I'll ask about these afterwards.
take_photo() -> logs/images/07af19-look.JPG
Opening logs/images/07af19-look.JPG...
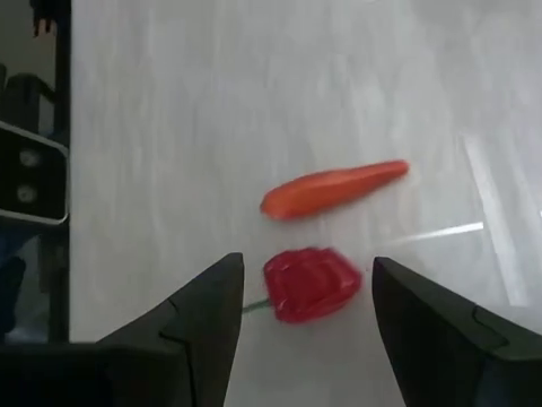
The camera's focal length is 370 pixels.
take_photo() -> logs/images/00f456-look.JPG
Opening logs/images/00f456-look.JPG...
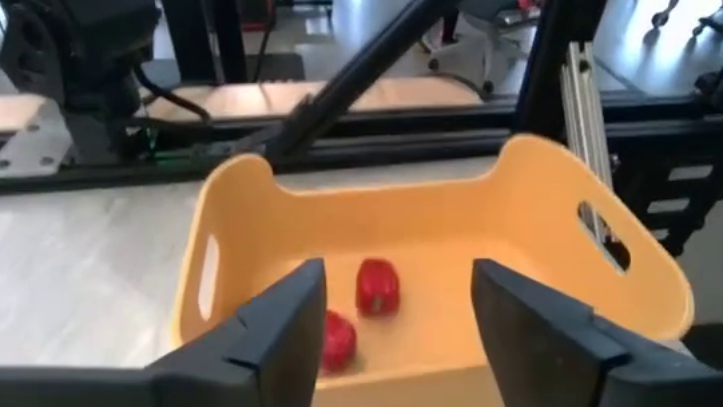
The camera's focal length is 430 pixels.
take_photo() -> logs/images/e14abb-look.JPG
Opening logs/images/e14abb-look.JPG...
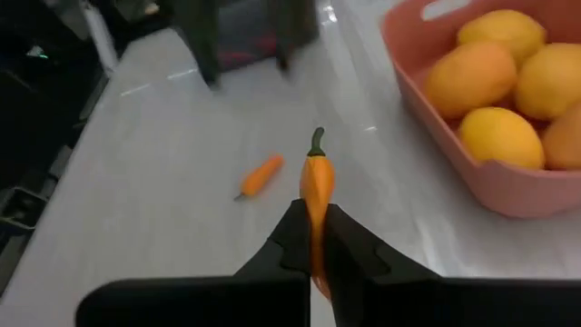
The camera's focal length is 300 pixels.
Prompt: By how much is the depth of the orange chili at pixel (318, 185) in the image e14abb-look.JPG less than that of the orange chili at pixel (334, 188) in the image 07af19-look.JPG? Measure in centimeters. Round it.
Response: 4 cm

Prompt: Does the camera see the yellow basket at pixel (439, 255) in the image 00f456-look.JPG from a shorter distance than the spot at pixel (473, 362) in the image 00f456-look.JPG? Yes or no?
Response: no

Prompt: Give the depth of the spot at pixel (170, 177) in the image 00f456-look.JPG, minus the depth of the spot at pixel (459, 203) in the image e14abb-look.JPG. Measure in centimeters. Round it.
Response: 12 cm

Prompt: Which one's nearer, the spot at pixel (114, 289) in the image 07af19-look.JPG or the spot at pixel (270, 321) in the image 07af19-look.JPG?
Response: the spot at pixel (270, 321) in the image 07af19-look.JPG

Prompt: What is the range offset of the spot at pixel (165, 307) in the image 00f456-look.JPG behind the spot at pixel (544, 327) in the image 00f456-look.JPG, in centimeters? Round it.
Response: about 18 cm

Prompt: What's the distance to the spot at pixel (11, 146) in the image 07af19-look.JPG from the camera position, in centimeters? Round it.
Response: about 17 cm

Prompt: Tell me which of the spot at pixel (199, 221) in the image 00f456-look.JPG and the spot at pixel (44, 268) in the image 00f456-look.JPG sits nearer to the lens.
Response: the spot at pixel (199, 221) in the image 00f456-look.JPG

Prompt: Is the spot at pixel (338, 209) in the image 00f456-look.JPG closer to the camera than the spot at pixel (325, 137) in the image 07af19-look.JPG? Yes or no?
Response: no

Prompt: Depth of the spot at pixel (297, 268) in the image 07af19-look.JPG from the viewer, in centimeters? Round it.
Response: about 13 cm

